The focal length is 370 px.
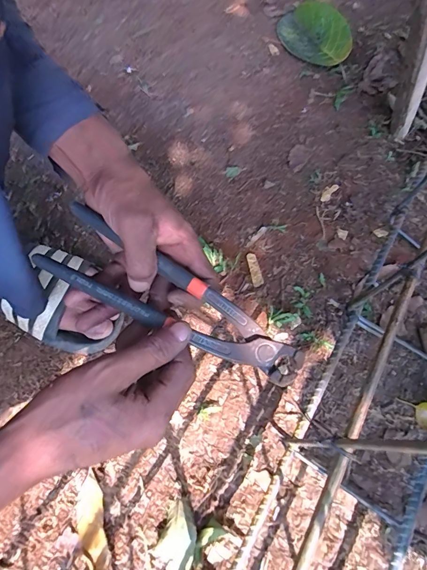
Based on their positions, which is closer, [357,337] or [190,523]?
[190,523]

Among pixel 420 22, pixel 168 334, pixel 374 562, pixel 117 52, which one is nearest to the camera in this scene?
pixel 168 334

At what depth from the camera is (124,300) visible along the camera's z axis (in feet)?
0.90

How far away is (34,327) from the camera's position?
461 mm

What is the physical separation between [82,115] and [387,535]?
0.51 m

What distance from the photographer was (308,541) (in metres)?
0.23

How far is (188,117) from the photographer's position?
2.168 ft

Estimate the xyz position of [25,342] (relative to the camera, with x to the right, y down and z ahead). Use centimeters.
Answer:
(-24.9, 7.6, 48.8)

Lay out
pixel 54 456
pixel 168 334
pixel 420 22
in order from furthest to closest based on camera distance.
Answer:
pixel 420 22 > pixel 168 334 > pixel 54 456

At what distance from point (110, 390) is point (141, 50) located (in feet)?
2.44

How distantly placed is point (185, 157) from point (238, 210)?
140 mm

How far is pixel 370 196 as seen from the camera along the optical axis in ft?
1.93

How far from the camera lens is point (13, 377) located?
1.528 feet

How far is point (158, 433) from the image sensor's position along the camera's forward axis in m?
0.24

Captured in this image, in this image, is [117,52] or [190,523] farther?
[117,52]

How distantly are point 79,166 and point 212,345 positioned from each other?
18.0 centimetres

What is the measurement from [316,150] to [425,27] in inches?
8.82

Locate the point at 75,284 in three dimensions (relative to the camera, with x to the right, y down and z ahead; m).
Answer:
(-0.106, 0.000, 0.284)

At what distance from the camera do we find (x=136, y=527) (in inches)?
15.90

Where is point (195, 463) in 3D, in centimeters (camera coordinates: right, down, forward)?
(-2.0, 20.7, 42.9)

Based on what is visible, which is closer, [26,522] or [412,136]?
[26,522]

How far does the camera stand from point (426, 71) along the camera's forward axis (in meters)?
0.50

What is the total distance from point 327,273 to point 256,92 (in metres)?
0.38
